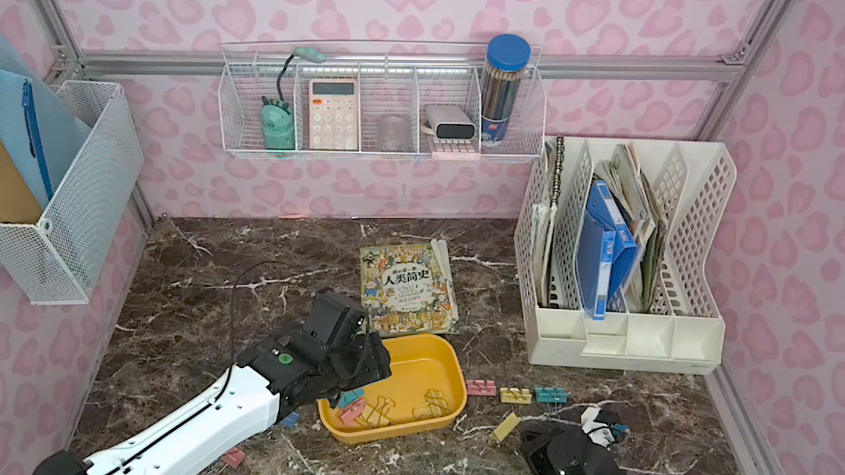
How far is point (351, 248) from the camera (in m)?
1.185
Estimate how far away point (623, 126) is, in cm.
109.5
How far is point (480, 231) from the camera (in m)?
1.212
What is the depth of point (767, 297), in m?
0.959
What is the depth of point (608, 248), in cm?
88.2
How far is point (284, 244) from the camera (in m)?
1.189
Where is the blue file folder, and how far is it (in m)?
(607, 247), 0.882 m
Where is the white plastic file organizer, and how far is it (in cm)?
(618, 236), 87.9 cm
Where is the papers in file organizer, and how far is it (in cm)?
(626, 177), 93.9 cm
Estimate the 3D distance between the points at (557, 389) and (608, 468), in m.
0.329
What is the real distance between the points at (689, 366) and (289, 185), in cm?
87.0
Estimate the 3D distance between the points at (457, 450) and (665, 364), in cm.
41.0
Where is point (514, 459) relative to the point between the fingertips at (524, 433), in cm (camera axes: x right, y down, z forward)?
-0.9, 5.0, 2.4
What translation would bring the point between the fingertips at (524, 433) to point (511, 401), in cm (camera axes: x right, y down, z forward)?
-0.2, -3.2, 7.5
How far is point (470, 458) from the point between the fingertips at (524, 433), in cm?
9.9
